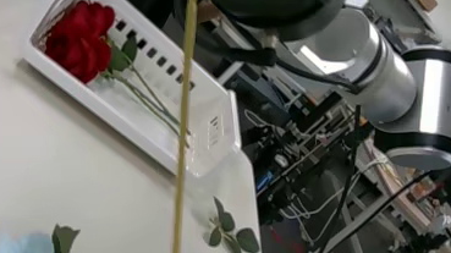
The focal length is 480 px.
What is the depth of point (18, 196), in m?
0.51
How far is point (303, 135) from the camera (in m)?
1.31
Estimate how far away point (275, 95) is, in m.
4.32
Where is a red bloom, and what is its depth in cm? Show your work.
Location: (80, 43)
Opposite edges: (62, 18), (110, 56)
Size in the image = √((110 - 62)² + (56 - 18)²) = 61 px
Actual size ≈ 9.3 cm
Distance from the camera = focal length × actual size / size in the image = 480 × 9.3 / 61 = 73.2 cm
